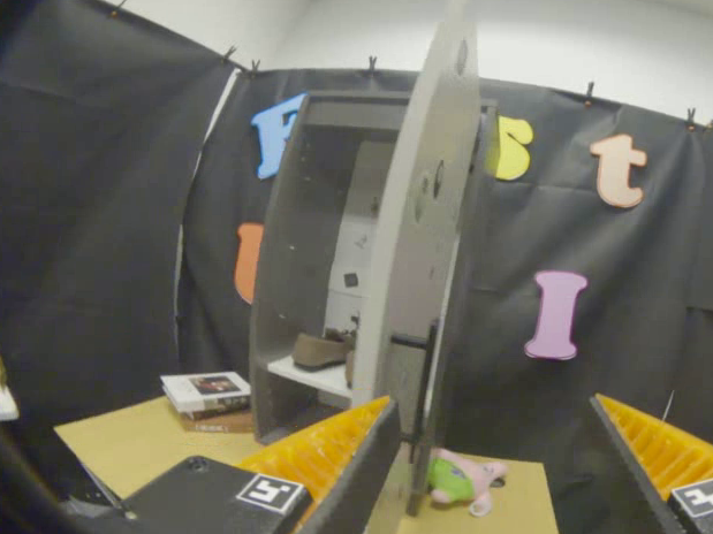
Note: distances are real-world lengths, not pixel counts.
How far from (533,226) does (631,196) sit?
13.48 inches

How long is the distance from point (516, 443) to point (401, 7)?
8.456 feet

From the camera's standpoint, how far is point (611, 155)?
0.93 metres

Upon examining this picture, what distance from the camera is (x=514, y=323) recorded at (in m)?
1.06

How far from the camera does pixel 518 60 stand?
1.39 meters

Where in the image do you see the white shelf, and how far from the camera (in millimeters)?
[311, 378], 745 millimeters

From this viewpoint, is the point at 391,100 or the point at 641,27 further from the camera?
the point at 641,27

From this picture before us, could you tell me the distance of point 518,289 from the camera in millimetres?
1050

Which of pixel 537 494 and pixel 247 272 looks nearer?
pixel 537 494

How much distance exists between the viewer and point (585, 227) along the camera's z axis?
0.97 meters

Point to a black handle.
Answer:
(425,380)

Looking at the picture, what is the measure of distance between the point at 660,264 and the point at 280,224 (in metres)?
1.08

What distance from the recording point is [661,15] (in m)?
1.10

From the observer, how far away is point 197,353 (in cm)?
139.6

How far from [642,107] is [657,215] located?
1.565 ft

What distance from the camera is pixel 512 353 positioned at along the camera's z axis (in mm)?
1061

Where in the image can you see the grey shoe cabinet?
[309,229]

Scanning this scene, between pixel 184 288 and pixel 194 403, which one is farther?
pixel 184 288

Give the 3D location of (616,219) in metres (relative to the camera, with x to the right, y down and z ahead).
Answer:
(0.773, -0.174, 0.934)

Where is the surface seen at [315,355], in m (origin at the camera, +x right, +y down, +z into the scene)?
(-0.094, 0.203, 0.764)
